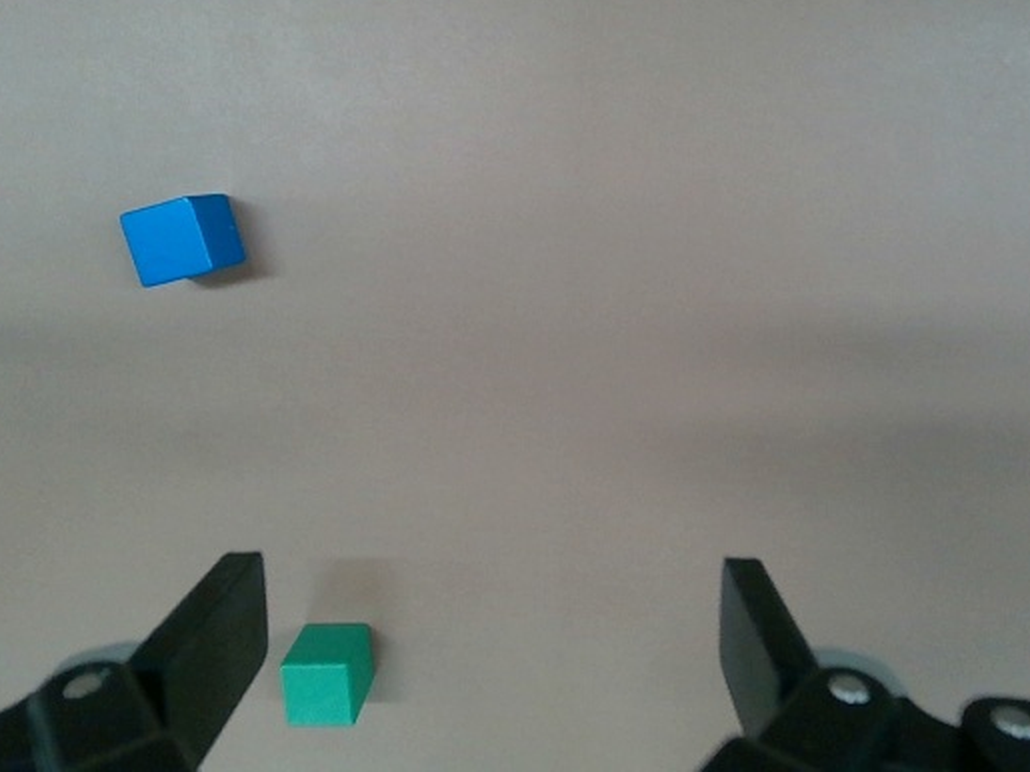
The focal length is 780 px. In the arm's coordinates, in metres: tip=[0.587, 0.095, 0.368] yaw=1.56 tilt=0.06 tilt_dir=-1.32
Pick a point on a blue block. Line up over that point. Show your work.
Blue block: at (185, 237)
Spot straight below the gripper: (563, 310)
Gap right in the image ≈ -0.240 m
Gap up in the image ≈ 0.056 m
Image right, in the arm's axes = (cos(yaw), sin(yaw)) = (cos(1.56), sin(1.56)) = (0.011, 1.000)
Image up, in the arm's axes = (-sin(yaw), cos(yaw)) = (-1.000, 0.011)
Move = gap right × image right + gap up × image up = -0.240 × (0.011, 1.000) + 0.056 × (-1.000, 0.011) = (-0.059, -0.239) m
Target = tip + move = (0.587, 0.095) + (-0.059, -0.239) = (0.528, -0.144) m
Length of the move = √((-0.059)² + (-0.239)²) = 0.246 m
Already lined up (within 0.02 m)? 0.246 ≥ 0.02, so no
